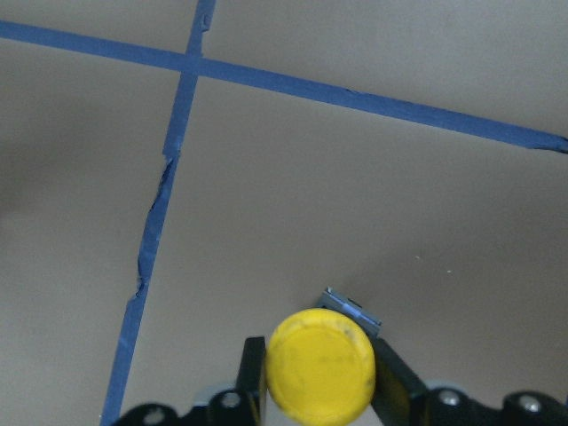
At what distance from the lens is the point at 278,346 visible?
14.6 cm

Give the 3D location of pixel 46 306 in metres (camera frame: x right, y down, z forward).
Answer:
(-0.135, 0.053, 0.233)

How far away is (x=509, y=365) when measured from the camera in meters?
0.213

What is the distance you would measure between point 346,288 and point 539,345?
0.336 feet

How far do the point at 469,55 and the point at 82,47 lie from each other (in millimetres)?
210

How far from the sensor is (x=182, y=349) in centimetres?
22.7

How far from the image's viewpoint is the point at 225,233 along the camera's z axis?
0.225m

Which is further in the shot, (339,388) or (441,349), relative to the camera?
(441,349)

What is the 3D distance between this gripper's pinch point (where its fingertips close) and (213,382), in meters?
0.090

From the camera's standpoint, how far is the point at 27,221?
0.234m

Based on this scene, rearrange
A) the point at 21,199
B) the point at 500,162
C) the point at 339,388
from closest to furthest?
the point at 339,388 → the point at 500,162 → the point at 21,199

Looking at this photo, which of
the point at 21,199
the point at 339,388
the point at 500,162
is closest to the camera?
the point at 339,388

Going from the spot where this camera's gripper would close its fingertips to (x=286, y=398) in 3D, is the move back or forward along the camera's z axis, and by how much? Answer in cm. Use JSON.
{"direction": "back", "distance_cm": 1.9}

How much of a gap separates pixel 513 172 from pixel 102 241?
22.3 cm

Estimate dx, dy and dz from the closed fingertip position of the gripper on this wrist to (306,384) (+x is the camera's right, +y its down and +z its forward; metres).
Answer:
(-0.005, 0.001, -0.019)

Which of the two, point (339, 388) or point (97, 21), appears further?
point (97, 21)

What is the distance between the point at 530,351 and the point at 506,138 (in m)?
0.110

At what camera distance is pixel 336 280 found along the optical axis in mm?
220

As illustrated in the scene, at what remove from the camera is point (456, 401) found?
0.368 ft

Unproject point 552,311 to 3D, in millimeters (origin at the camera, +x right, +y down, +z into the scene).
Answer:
(137, 51, 211)

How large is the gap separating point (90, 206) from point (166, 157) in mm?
51

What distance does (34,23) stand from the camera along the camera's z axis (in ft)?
0.764

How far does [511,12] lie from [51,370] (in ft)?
1.037

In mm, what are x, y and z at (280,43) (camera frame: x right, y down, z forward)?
(-3, -91, 222)

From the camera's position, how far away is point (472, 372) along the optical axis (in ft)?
0.704

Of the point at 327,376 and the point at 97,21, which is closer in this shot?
the point at 327,376

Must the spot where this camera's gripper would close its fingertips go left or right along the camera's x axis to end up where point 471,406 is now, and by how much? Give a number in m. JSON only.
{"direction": "right", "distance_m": 0.038}
